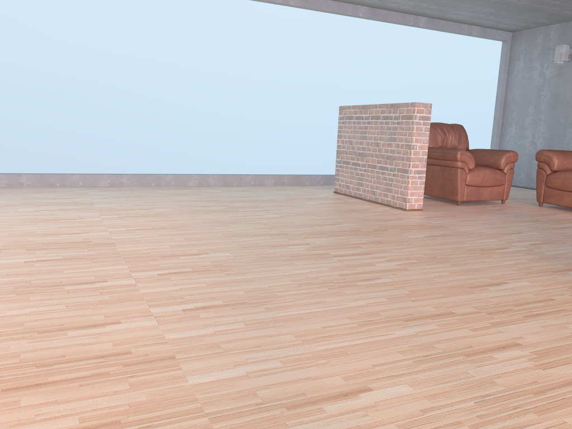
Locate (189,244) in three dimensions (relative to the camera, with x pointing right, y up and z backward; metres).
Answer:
(-0.61, -0.19, -3.11)

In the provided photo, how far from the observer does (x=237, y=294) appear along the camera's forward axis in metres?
2.22

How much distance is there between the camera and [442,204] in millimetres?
5515

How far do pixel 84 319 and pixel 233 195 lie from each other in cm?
372

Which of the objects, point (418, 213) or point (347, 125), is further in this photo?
point (347, 125)

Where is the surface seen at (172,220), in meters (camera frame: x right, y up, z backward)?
(-0.89, -0.05, -3.88)

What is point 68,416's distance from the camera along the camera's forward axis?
1.24m

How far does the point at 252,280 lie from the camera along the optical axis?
2.43 metres

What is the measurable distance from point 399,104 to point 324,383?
398 cm

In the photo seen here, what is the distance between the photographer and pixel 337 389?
1.43 meters

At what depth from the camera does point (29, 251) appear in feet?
9.09

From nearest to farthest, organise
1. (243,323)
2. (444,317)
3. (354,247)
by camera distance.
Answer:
(243,323)
(444,317)
(354,247)

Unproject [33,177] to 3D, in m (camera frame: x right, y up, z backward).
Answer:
(-2.78, 0.41, -5.45)

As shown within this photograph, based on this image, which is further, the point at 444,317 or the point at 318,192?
the point at 318,192

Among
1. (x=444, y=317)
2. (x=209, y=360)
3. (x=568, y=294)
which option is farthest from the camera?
(x=568, y=294)

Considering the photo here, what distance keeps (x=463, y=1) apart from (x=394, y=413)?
6.34m

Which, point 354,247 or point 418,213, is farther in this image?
point 418,213

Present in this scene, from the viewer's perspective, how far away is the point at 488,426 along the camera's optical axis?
1279 mm

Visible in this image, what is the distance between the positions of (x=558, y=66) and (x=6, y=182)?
7552 millimetres

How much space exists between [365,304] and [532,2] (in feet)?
19.1

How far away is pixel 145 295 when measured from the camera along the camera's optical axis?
84.3 inches

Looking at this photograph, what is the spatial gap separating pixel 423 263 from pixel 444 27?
573 cm

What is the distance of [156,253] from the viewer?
2.86 m
